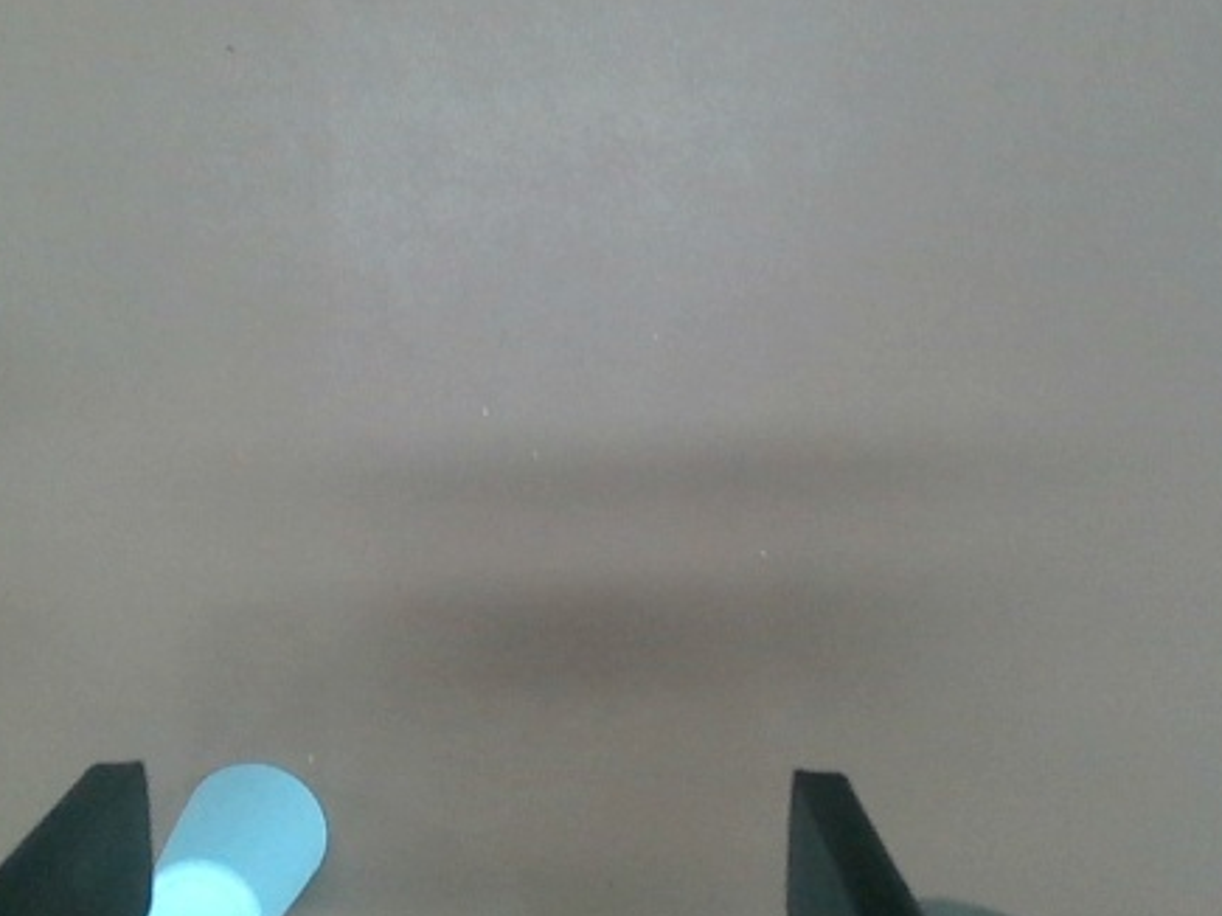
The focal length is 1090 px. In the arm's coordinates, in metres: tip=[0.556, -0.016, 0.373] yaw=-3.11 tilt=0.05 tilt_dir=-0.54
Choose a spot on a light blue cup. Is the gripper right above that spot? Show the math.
Light blue cup: pixel (248, 841)
Where the gripper would land: (557, 452)
Gap right in the image ≈ -0.144 m
Gap up in the image ≈ -0.174 m
Image right, in the arm's axes = (cos(yaw), sin(yaw)) = (cos(-3.11), sin(-3.11)) = (-1.000, -0.032)
Image up, in the arm's axes = (-sin(yaw), cos(yaw)) = (0.032, -1.000)
Move = gap right × image right + gap up × image up = -0.144 × (-1.000, -0.032) + (-0.174) × (0.032, -1.000) = (0.138, 0.179) m
New position = tip + move = (0.556, -0.016) + (0.138, 0.179) = (0.694, 0.163) m
Distance to move = √(0.138² + 0.179²) = 0.226 m
Lined up (within 0.02 m)? 0.226 ≥ 0.02, so no
